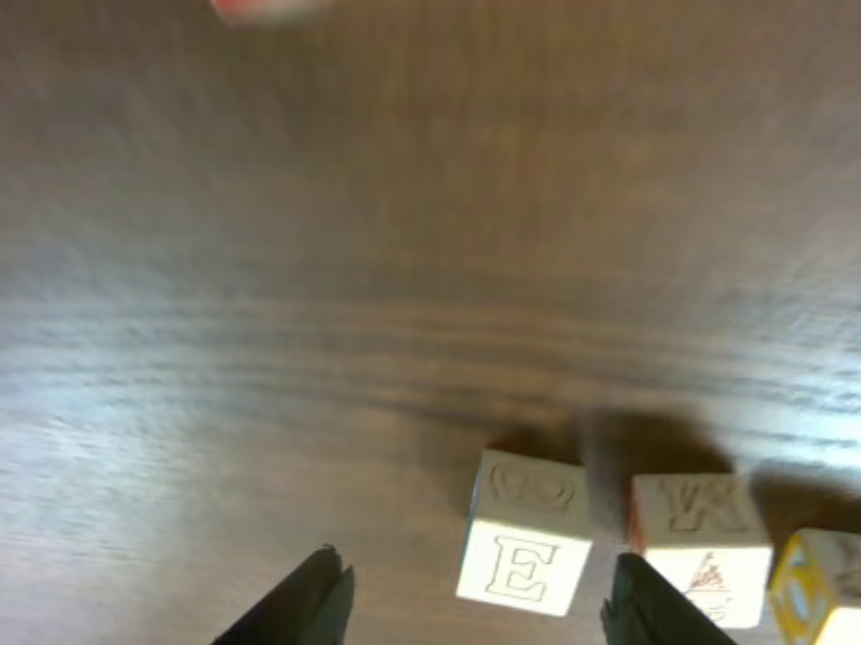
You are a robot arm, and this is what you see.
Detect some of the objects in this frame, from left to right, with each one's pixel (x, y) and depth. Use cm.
- wooden letter block: [527, 547]; 15.9 cm
- wooden letter block: [702, 533]; 15.9 cm

